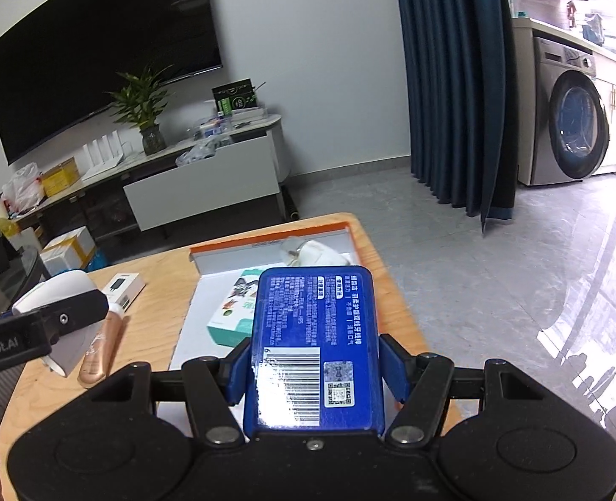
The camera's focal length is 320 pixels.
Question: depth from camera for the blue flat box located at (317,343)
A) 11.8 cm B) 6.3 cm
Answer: A

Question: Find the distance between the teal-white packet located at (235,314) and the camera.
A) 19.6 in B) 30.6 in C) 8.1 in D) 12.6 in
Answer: D

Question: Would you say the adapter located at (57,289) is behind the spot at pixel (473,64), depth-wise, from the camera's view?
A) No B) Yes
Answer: A

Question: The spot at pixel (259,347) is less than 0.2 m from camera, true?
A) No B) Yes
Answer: B

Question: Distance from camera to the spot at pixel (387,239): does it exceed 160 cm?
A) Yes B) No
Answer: B

